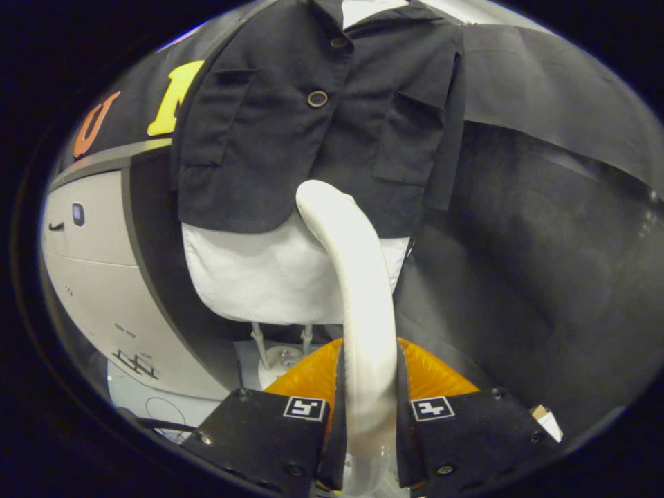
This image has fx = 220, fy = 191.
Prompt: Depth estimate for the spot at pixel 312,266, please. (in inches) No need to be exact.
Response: 12 inches.

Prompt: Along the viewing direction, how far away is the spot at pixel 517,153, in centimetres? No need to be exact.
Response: 31 centimetres.

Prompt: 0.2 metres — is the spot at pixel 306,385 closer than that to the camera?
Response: Yes.

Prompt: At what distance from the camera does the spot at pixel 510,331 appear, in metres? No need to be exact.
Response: 0.38 metres.

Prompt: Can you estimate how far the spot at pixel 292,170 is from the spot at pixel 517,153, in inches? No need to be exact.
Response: 18 inches.

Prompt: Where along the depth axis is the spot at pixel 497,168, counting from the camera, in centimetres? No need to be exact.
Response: 37 centimetres.

